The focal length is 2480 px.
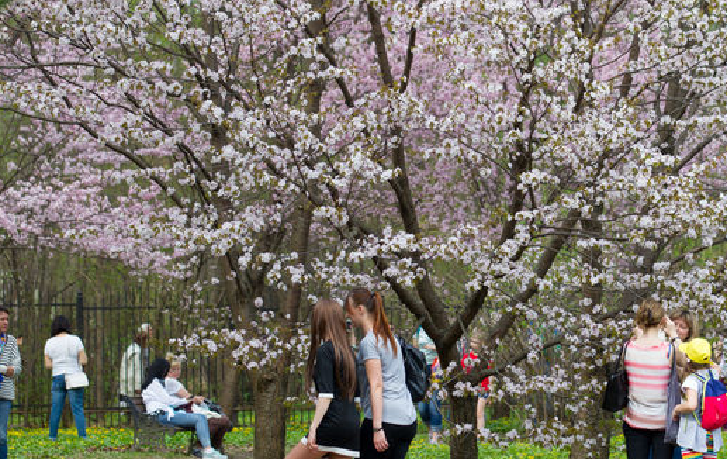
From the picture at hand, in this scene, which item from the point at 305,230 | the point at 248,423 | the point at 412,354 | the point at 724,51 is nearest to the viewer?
the point at 412,354

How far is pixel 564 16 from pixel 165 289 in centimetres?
2334

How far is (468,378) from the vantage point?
66.4 ft

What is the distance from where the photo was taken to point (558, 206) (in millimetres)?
18113

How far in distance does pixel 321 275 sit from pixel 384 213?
9.01m

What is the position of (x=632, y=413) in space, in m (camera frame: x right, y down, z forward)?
(1.88, 1.29, 17.40)

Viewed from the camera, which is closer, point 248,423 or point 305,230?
point 305,230

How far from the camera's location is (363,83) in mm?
24787

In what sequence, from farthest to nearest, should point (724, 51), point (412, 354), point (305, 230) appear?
point (305, 230), point (724, 51), point (412, 354)

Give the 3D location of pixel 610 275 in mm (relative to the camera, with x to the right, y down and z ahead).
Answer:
(1936, 358, 19410)

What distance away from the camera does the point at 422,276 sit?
19.6m

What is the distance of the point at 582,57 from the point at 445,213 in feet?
38.2

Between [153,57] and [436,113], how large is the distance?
10487mm

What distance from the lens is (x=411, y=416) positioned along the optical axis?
608 inches

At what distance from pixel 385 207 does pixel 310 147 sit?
8718mm

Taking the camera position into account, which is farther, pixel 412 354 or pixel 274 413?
pixel 274 413

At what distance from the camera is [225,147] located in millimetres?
18458

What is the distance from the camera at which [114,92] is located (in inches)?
835

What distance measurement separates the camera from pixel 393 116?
18.6 m

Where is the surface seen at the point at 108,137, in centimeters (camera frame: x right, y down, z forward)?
(-214, -77, 2084)

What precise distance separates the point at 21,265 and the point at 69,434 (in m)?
10.4

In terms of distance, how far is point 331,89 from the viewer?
25712 mm
